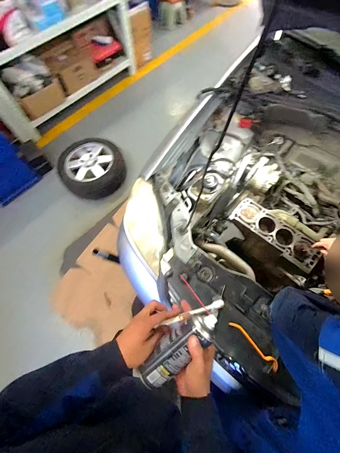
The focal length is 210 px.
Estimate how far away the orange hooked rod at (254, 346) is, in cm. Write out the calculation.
Edge pixels: (232, 322), (277, 369)
Physical span ≈ 21.3 cm
Span in pixels = √((277 − 232)² + (369 − 322)²) = 65 px
Depth = focal length × physical span ÷ span in pixels = 210 × 21.3 ÷ 65 = 68.8 cm
